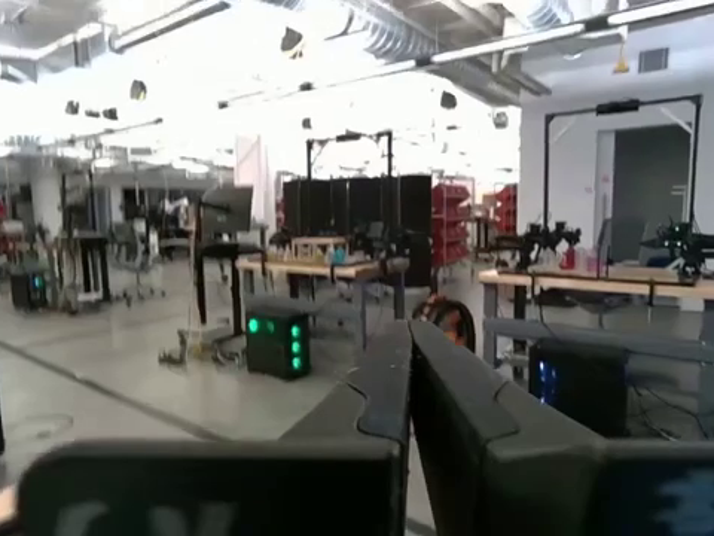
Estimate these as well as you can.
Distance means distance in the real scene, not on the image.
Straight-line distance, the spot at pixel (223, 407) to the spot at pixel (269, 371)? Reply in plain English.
0.52 m
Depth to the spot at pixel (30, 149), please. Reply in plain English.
I'd say 5.32 m.
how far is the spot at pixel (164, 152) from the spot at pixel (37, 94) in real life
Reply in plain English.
Approximately 1.40 m.
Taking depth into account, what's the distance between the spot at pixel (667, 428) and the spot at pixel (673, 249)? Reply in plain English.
My estimate is 1.00 m.
